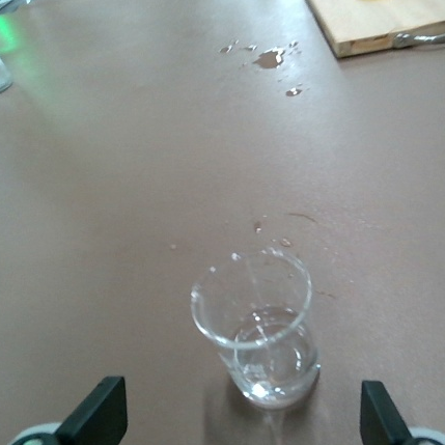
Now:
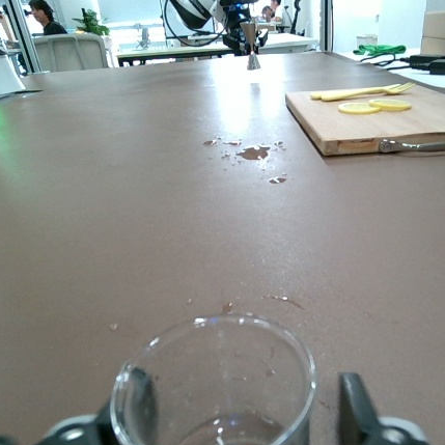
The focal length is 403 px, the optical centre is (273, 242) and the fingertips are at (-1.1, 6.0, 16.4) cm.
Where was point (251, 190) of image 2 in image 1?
[270, 105]
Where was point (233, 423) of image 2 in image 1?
[266, 313]
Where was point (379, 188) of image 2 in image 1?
[390, 93]
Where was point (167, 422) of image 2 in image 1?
[224, 314]
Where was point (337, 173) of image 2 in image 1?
[351, 78]
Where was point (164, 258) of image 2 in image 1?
[201, 184]
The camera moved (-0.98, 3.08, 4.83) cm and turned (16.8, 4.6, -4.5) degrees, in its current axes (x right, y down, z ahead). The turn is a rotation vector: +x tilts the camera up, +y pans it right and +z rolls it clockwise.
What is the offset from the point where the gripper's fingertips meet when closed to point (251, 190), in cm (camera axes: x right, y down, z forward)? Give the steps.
In image 1: (270, 105)
Lens distortion: small
Without the rotation = (270, 105) rotated by (-16.8, -4.6, 4.5) degrees = (244, 227)
Disparity in y = 227 − 190 = 37 px
Pixels from centre = 227 − 242 = -15 px
Depth = (focal length × move down − pixels from centre × move ahead) / disparity = (403 × 3.08 − (-15) × 4.83) / 37 = (1241.24 − (-72.45)) / 37 = 1313.69 / 37 = 35.5 cm
Right of the camera = (x − centre x) × depth / focal length = (251 − 273) × 35.5 / 403 = -1.9 cm
Down from the camera = (y − centre y) × depth / focal length = (190 − 242) × 35.5 / 403 = -4.6 cm
Offset = (right, down, depth) − fingertips = (-1.9, -4.6, 35.5) − (-1.1, 6.0, 16.4) = (-0.8, -10.6, 19.1) cm
Between the fingers? no
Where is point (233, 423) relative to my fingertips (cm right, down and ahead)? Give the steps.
In image 1: (266, 313)
Lens distortion: small, but the point shifts too little to triangulate reliably
Estimated depth ≈ 15.4 cm
Right of the camera = (x − centre x) × depth / focal length = (233 − 273) × 15.4 / 403 = -1.5 cm
Down from the camera = (y − centre y) × depth / focal length = (423 − 242) × 15.4 / 403 = 6.9 cm
Offset = (right, down, depth) − fingertips = (-1.5, 6.9, 15.4) − (-1.1, 6.0, 16.4) = (-0.4, 0.9, -1.0) cm
Between the fingers? yes
